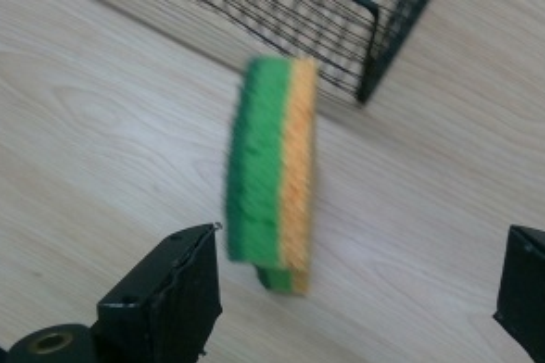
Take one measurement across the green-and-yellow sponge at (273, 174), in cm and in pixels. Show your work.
True span ≈ 2.7 cm
Edges: (229, 172), (312, 176)
Span in pixels = √((312 − 229)² + (176 − 172)²) = 83 px
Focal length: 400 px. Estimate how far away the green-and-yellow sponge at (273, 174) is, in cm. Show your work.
Distance from the camera = focal length × true span / span in pixels = 400 × 2.7 / 83 = 13.0 cm
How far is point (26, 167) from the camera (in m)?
0.229
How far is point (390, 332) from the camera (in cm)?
21.4
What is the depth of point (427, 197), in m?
0.234
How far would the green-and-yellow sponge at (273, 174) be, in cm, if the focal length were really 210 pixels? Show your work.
Distance from the camera = focal length × true span / span in pixels = 210 × 2.7 / 83 = 6.8 cm
